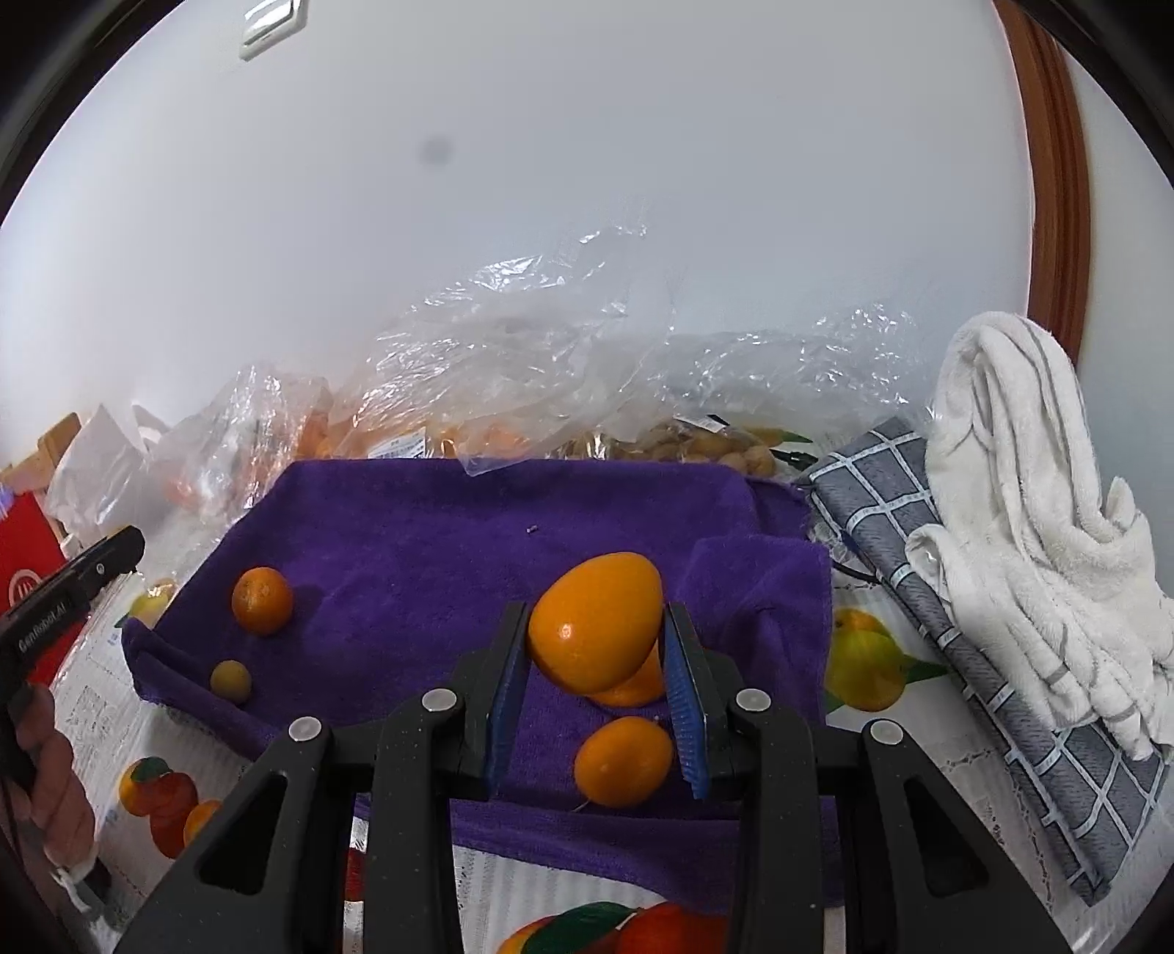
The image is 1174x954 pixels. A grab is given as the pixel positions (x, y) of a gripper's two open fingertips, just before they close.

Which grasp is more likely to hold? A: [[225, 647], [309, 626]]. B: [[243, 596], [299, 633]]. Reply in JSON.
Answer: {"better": "B", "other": "slips"}

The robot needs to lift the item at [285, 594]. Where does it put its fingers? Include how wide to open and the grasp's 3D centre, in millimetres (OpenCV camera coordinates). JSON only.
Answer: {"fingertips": [[230, 616], [311, 592]], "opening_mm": 65, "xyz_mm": [-199, 64, 216]}

